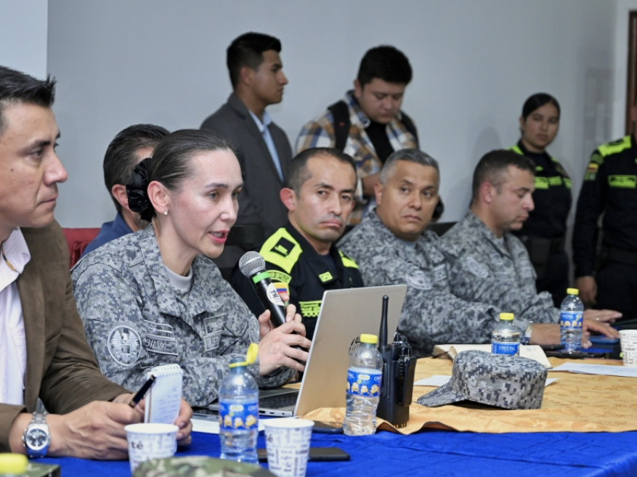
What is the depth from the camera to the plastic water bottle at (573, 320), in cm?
330.1
